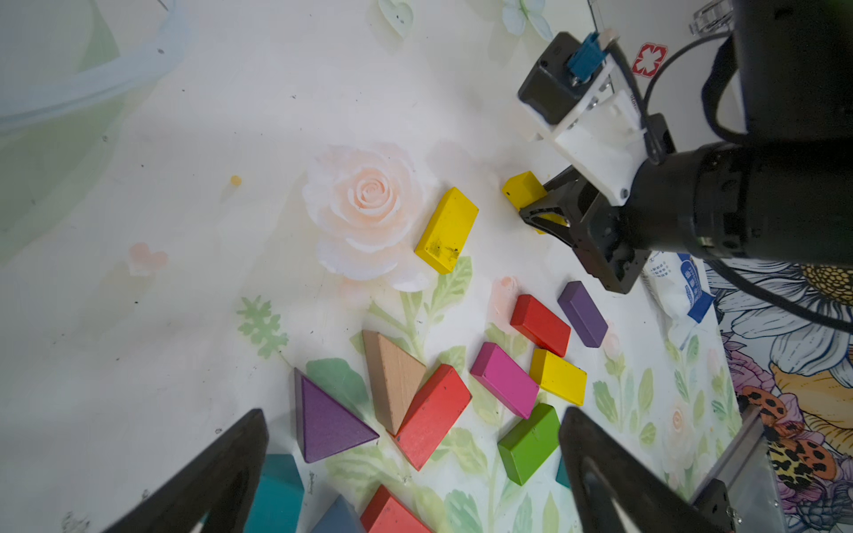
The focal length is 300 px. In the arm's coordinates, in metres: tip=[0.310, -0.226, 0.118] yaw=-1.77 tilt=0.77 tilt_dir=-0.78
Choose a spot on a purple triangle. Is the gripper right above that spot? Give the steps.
Purple triangle: pixel (328, 424)
Going straight down, the gripper lands at: (336, 367)
Gap right in the picture ~ -0.011 m
Gap up in the picture ~ -0.022 m
Picture right, in the arm's axes = (cos(yaw), sin(yaw)) = (cos(-1.77), sin(-1.77)) = (-0.198, -0.980)
Picture up, in the arm's axes = (-sin(yaw), cos(yaw)) = (0.980, -0.198)
Move = gap right * picture right + gap up * picture up = -0.011 * (-0.198, -0.980) + (-0.022) * (0.980, -0.198) = (-0.019, 0.015) m
Goal = tip + move = (0.310, -0.226) + (-0.019, 0.015) = (0.291, -0.211) m
Distance to move = sqrt((-0.019)**2 + 0.015**2) = 0.024 m
Lined up (within 0.02 m)? 0.024 >= 0.02, so no
